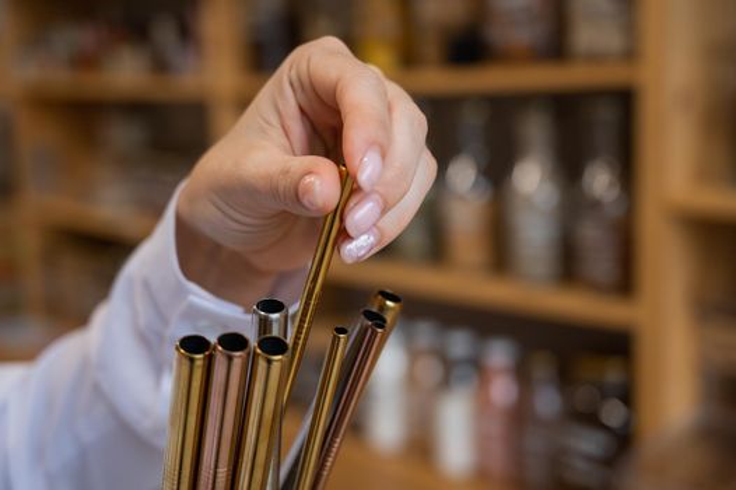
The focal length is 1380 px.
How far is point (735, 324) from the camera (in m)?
1.661
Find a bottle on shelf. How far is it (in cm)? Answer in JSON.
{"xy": [602, 202], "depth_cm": 176.0}
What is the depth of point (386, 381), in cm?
207.5
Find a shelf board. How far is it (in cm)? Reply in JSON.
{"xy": [503, 79], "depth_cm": 180.5}
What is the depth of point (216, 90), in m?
2.209
